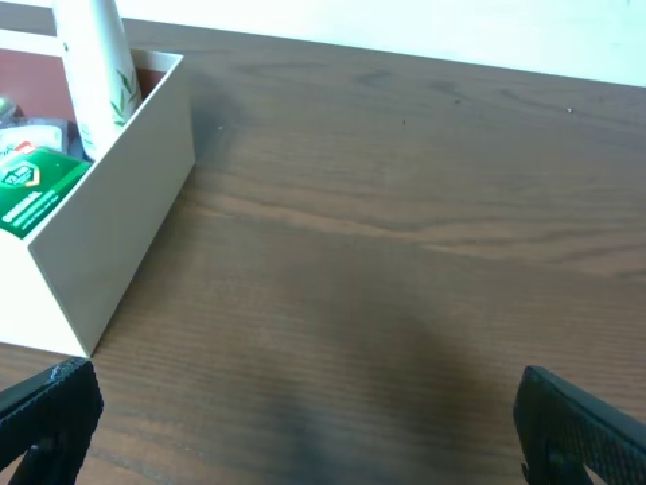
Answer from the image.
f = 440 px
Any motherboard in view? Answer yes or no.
No
